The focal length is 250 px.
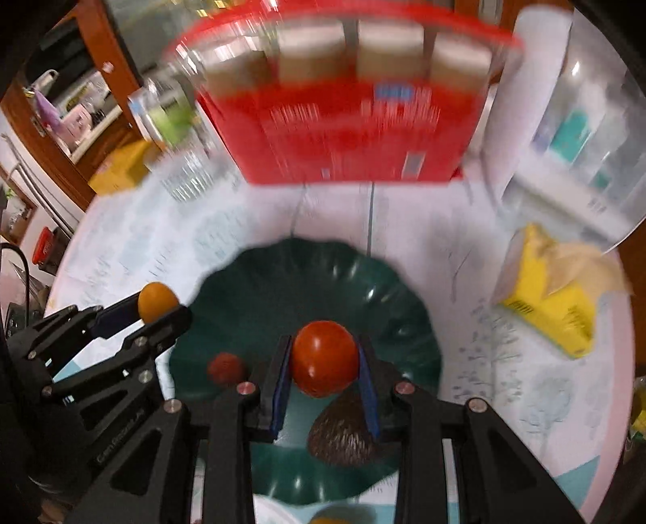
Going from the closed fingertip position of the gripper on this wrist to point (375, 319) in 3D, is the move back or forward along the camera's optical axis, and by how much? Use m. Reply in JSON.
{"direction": "forward", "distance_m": 0.079}

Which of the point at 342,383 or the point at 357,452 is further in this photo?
the point at 357,452

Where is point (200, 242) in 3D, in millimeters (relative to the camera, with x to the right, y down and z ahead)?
(-152, -43, 273)

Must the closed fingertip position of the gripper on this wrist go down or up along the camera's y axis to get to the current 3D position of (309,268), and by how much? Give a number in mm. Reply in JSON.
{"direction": "up", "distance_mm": 45}

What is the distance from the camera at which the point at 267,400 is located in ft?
0.248

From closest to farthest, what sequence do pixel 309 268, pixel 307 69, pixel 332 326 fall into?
pixel 332 326 → pixel 307 69 → pixel 309 268

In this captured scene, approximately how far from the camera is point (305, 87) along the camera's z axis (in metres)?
0.156

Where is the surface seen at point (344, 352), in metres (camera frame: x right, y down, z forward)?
(0.009, 0.032, 0.103)

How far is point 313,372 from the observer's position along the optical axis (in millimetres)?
99

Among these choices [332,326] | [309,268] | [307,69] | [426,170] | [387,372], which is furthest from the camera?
[426,170]

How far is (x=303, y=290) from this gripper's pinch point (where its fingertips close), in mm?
103

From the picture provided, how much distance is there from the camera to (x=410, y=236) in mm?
250

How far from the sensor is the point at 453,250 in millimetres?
238

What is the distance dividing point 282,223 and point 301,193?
48mm

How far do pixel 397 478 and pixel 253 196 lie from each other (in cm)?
34.8

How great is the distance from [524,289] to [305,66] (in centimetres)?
26.4

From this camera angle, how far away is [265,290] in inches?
9.07

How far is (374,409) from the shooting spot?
0.075m

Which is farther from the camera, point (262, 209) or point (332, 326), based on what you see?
point (262, 209)

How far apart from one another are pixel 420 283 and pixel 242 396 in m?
0.200

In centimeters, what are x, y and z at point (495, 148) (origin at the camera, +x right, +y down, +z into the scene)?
(21.0, -15.8, 21.8)

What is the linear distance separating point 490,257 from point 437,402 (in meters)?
0.229

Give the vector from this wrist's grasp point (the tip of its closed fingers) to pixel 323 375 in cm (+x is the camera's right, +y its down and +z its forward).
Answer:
(-0.1, 0.5, -3.1)

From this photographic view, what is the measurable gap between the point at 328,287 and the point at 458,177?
23.6 cm

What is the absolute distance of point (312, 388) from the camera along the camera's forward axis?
0.330ft

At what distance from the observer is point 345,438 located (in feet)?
0.426

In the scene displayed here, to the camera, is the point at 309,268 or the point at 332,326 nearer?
the point at 332,326
